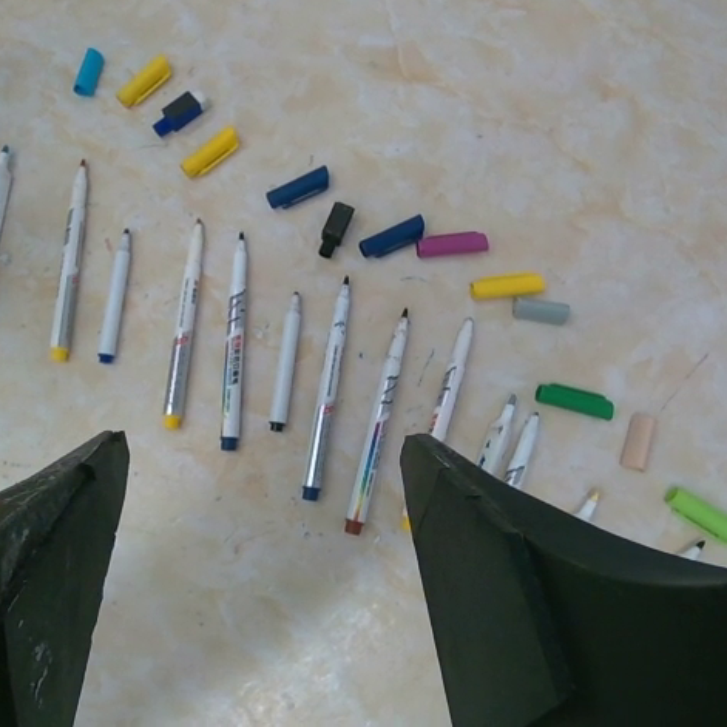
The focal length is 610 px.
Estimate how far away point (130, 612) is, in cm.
33.8
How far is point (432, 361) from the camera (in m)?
0.36
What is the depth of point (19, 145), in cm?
40.3
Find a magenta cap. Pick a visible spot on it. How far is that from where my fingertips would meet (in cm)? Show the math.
Where the fingertips would meet: pixel (267, 443), depth: about 14.9 cm
Magenta cap: pixel (453, 243), depth: about 36.7 cm
Forward = object depth - fingertip depth = 36.7 - 14.9 = 21.8 cm
Right of the fingertips: about 10.7 cm
Down from the fingertips: about -9.2 cm
Straight-line distance = sqrt(forward^2 + right^2 + down^2) = sqrt(21.8^2 + 10.7^2 + (-9.2)^2) = 26.0 cm
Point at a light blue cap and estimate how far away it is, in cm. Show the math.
Location: (90, 71)
Edge pixels: (81, 97), (96, 50)
Size in pixels = sqrt((96 - 81)^2 + (97 - 50)^2) = 49 px
Real size: about 3.4 cm
Depth = focal length * real size / size in pixels = 610 * 3.4 / 49 = 42.3 cm
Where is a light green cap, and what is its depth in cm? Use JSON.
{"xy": [707, 513], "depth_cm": 32.8}
